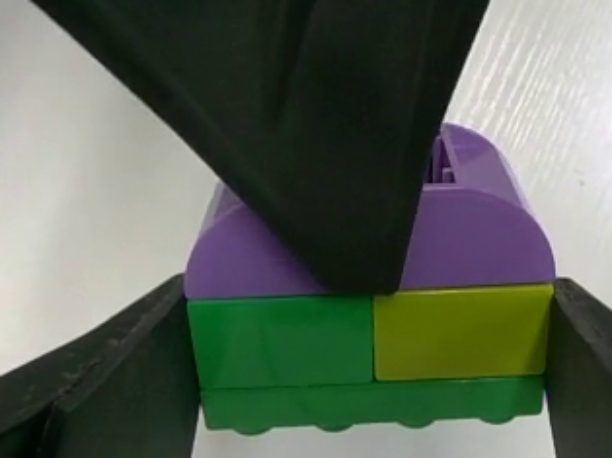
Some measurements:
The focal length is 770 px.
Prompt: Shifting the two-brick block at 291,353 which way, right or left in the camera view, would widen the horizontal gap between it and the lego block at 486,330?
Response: Left.

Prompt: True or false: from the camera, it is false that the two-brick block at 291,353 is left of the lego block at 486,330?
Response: False.

